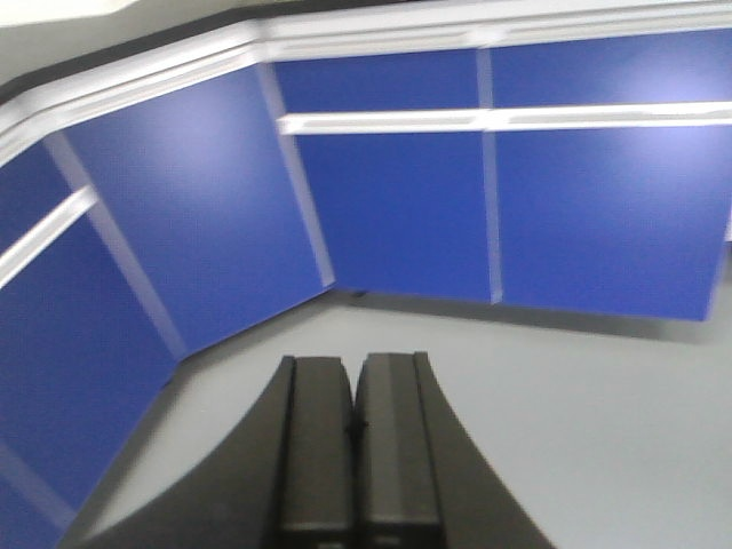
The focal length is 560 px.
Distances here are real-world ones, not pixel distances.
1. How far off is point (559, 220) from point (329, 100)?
470 millimetres
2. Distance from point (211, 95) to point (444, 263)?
567 millimetres
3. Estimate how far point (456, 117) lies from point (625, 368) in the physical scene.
605 millimetres
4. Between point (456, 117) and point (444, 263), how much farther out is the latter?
222 millimetres
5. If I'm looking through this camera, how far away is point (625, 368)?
1122 millimetres
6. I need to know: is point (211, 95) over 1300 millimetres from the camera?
no
